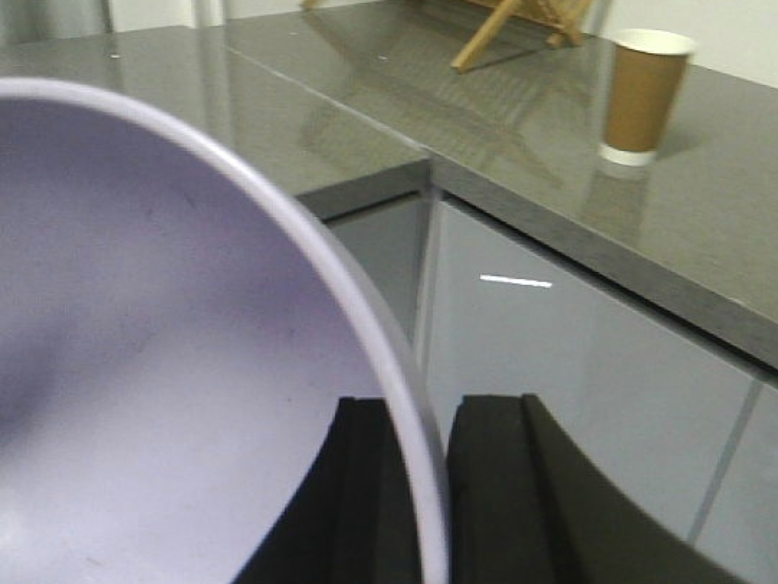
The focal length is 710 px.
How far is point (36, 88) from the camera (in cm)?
11.0
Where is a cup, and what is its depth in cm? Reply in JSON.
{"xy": [653, 58], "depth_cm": 74.7}
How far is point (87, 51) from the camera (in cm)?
105.9
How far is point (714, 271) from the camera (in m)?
0.639
